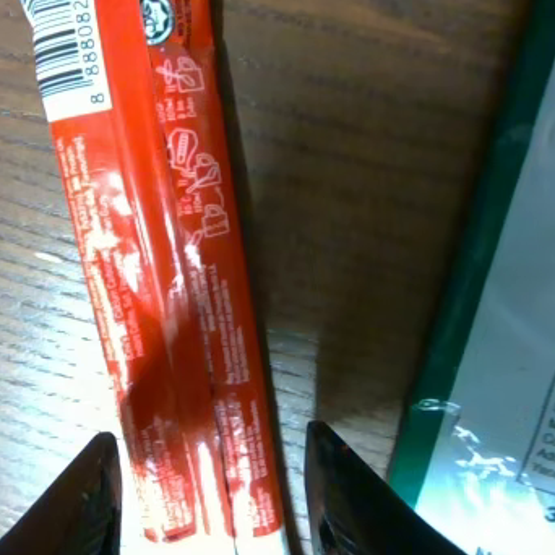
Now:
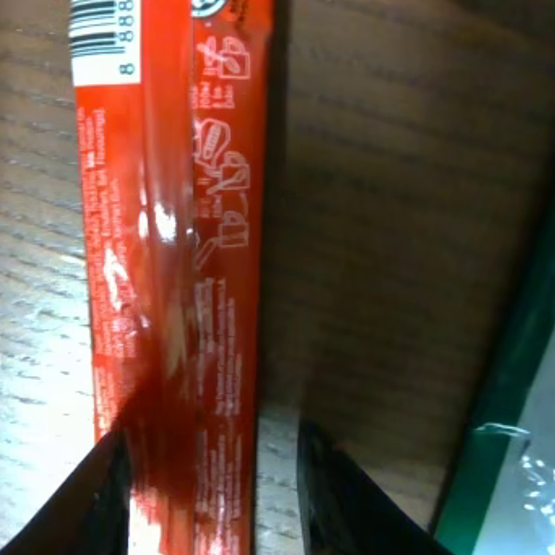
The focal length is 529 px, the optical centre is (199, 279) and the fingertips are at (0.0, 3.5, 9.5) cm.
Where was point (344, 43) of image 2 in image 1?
[276, 50]
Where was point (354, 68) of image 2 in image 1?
[287, 75]
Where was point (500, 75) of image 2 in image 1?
[424, 76]
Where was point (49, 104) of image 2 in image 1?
[18, 118]
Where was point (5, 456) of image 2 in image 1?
[0, 432]
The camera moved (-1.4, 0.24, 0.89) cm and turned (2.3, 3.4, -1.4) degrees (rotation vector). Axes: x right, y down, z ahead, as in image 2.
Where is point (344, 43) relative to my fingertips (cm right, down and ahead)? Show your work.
Same point in image 1: (276, 50)
Lens distortion: small
Without the rotation = (276, 50) rotated by (-2.3, -3.4, 1.4) degrees = (248, 78)
Parallax in x = 248 - 344 = -96 px
Pixels from centre = 248 - 199 = 49 px
Depth = (focal length × move right - pixels from centre × move ahead) / parallax = (529 × (-1.4) - 49 × 0.89) / (-96) = (-740.6 - 43.61) / (-96) = -784.21 / (-96) = 8.2 cm
Right of the camera = (x - centre x) × depth / focal length = (344 - 199) × 8.2 / 529 = 2.2 cm
Down from the camera = (y - centre y) × depth / focal length = (43 - 279) × 8.2 / 529 = -3.7 cm
Offset = (right, down, depth) - fingertips = (2.2, -3.7, 8.2) - (0.0, 3.5, 9.5) = (2.2, -7.2, -1.3) cm
Between the fingers? no
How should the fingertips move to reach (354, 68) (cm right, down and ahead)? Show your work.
Same point in image 1: (287, 75)
Lens distortion: small
Without the rotation = (287, 75) rotated by (-2.3, -3.4, 1.4) degrees = (259, 102)
Parallax in x = 259 - 354 = -95 px
Pixels from centre = 259 - 199 = 60 px
Depth = (focal length × move right - pixels from centre × move ahead) / parallax = (529 × (-1.4) - 60 × 0.89) / (-95) = (-740.6 - 53.4) / (-95) = -794 / (-95) = 8.4 cm
Right of the camera = (x - centre x) × depth / focal length = (354 - 199) × 8.4 / 529 = 2.5 cm
Down from the camera = (y - centre y) × depth / focal length = (68 - 279) × 8.4 / 529 = -3.4 cm
Offset = (right, down, depth) - fingertips = (2.5, -3.4, 8.4) - (0.0, 3.5, 9.5) = (2.5, -6.9, -1.1) cm
Between the fingers? no
